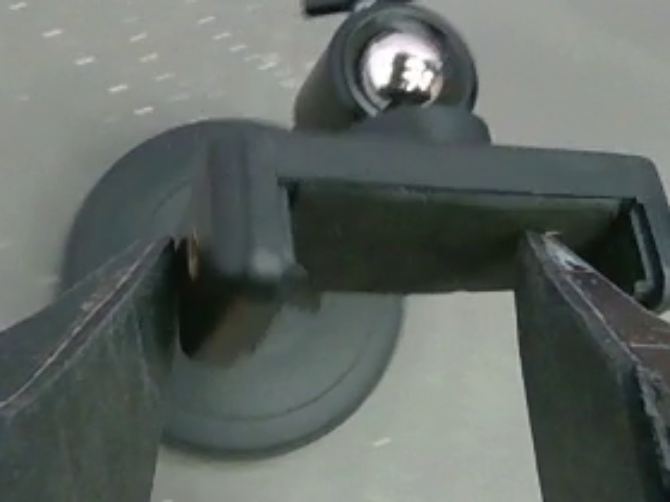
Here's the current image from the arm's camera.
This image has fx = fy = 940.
Input: For this image, determine the depth of the bracket at column 448, row 225. Report lengths in centimeters. A rough figure will do. Leave out the unit.
Output: 14
Input: Distance of the surface at column 118, row 283 from the lens? Report lengths in centimeters. A rough figure will do. Leave out the unit.
Output: 12
Input: is the surface at column 379, row 230 further away than 10 centimetres from cam
True or false?
Output: True.
Input: I'm trying to figure out how much farther back the surface at column 439, row 333 is than the surface at column 235, row 245. Any idea? Report lengths in centimeters. A rough figure will do. Leave out the unit.
Output: 21
Input: Find the distance between the surface at column 659, row 445 and the camera. Report lengths in centimeters. A rough figure will do. Leave out the unit.
Output: 8
Input: Find the distance between the bracket at column 448, row 225 and the surface at column 379, row 230. Report lengths in centimeters. A rough figure will do. Leave out the unit.
Output: 1
